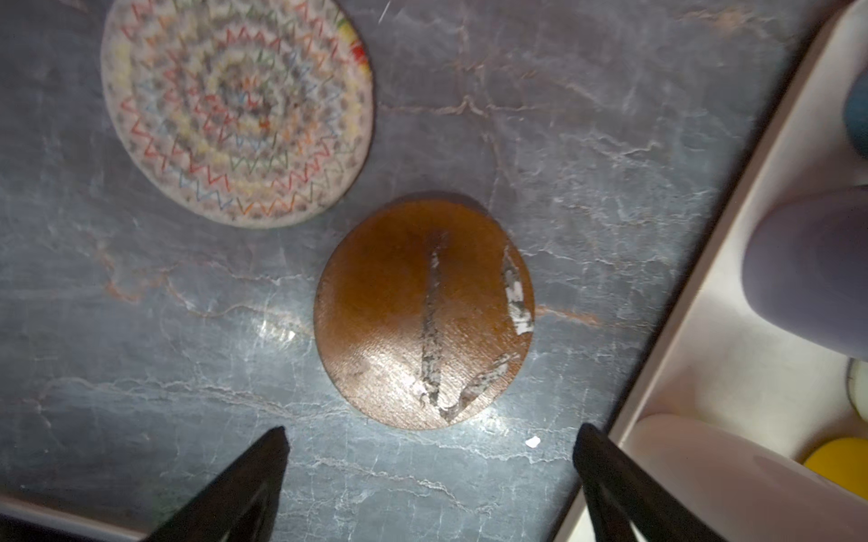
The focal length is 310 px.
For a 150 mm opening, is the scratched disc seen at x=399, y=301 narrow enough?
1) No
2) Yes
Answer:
2)
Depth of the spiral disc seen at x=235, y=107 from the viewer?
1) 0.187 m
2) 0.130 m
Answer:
2)
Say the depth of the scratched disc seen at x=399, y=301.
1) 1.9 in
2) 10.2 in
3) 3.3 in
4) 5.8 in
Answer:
4)
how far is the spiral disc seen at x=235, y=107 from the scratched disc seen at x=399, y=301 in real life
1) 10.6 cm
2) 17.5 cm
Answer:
1)
